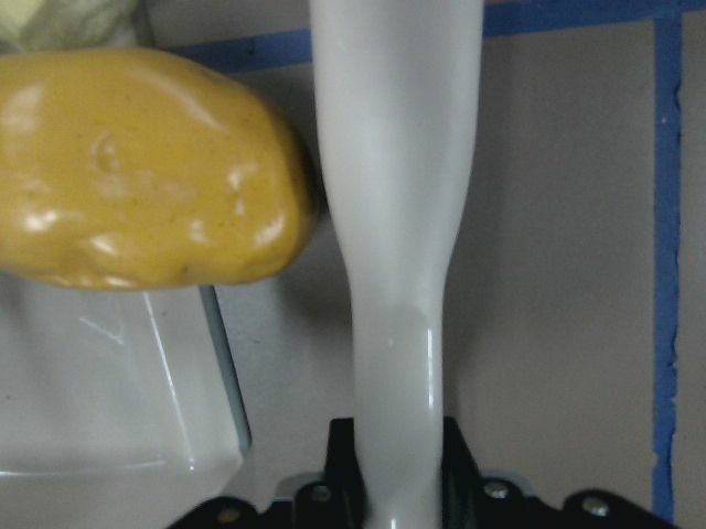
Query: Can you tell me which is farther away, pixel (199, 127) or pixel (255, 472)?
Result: pixel (255, 472)
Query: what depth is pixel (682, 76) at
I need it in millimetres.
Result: 172
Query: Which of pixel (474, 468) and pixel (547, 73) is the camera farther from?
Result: pixel (547, 73)
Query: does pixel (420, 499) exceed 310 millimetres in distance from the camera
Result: no
